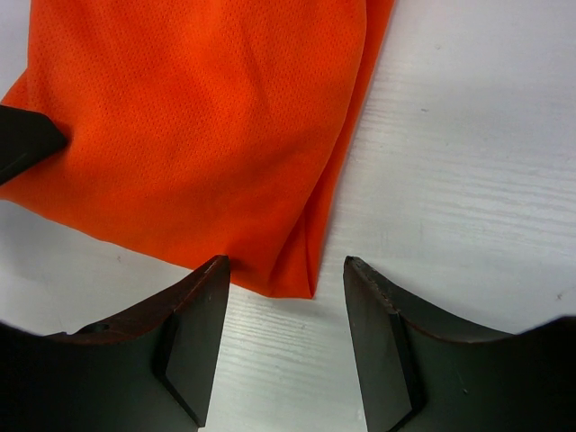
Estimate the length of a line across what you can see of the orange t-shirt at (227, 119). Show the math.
True size ≈ 12.2 cm
Edge pixels: (28, 65), (346, 152)
Size in pixels = √((346 − 28)² + (152 − 65)²) = 330 px
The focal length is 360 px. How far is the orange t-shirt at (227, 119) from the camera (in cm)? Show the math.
Depth = focal length × true size ÷ size in pixels = 360 × 12.2 ÷ 330 = 13.3 cm
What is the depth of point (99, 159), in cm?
12.6
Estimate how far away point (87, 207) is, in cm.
13.8
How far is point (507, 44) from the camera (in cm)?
13.8
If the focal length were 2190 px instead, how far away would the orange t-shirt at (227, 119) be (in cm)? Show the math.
Depth = focal length × true size ÷ size in pixels = 2190 × 12.2 ÷ 330 = 81.0 cm
